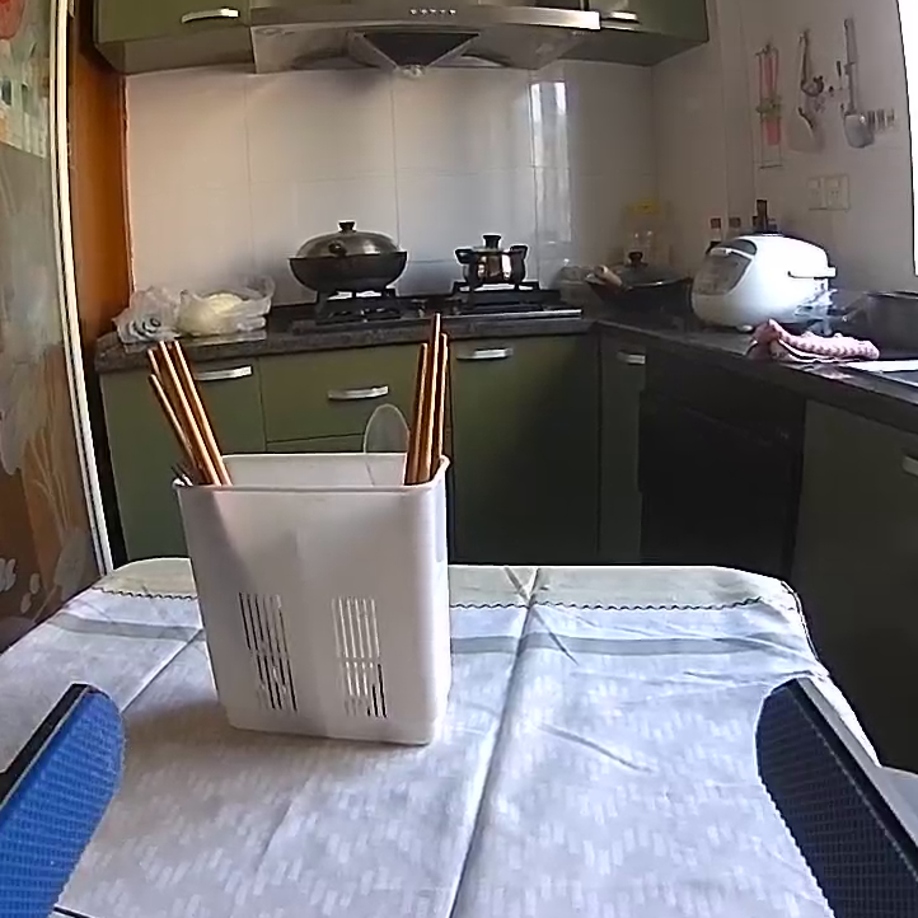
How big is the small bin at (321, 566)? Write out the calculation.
True span ≈ 16.3 cm
Edge pixels: (313, 454), (315, 733)
Span in pixels = √((315 - 313)² + (733 - 454)²) = 279 px
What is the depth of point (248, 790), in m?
0.395
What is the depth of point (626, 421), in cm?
187.8
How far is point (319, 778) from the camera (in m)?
0.407
